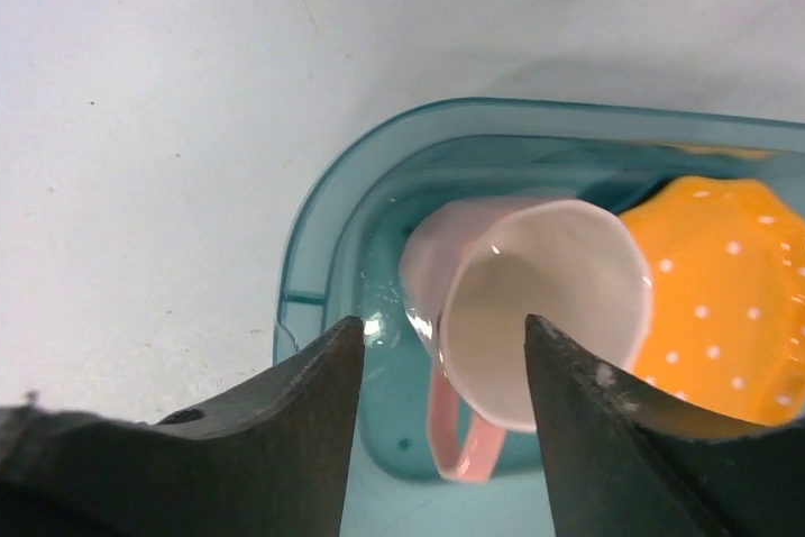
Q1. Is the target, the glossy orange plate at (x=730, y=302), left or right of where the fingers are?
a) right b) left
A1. a)

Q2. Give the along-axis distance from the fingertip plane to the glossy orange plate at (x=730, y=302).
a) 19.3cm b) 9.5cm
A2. b)

